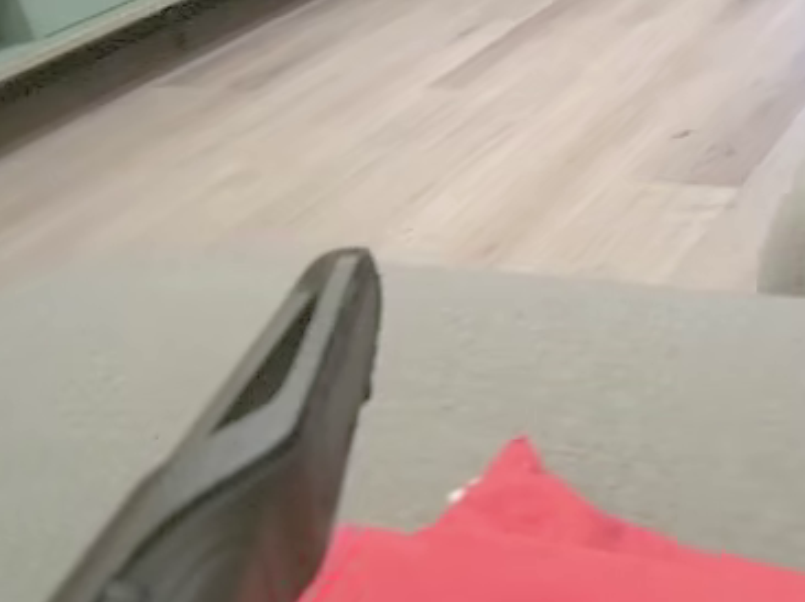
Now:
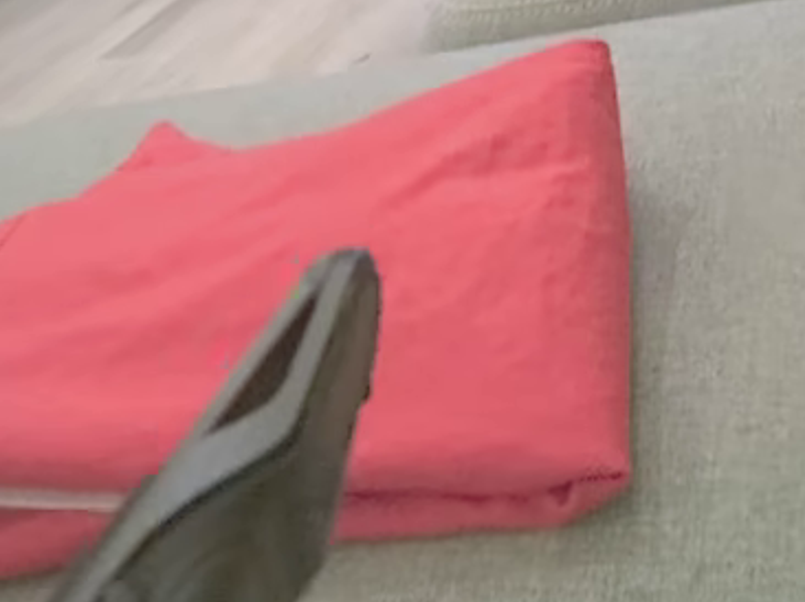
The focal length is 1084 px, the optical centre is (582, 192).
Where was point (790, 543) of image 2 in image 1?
out of view
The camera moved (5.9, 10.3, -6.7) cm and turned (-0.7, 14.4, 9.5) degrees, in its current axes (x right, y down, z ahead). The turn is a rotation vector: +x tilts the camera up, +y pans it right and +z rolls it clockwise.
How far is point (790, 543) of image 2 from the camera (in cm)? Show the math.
In image 1: out of view, so can't triangulate
Estimated depth ≈ 20.5 cm
